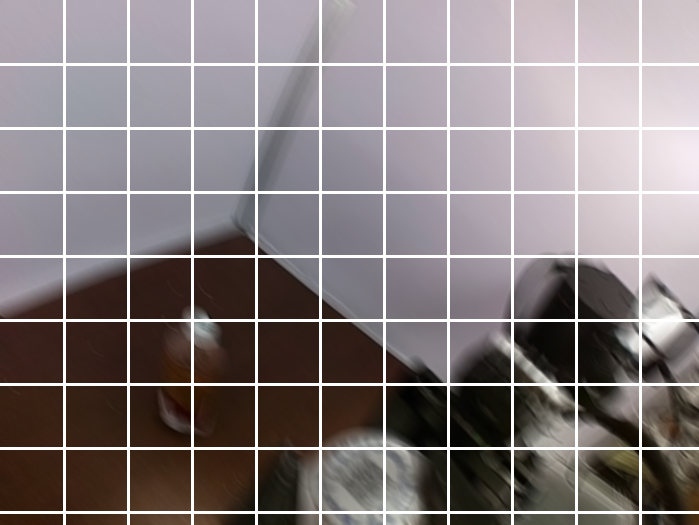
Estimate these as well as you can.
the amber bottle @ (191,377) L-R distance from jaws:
Left 187 mm.
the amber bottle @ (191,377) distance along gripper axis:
220 mm.
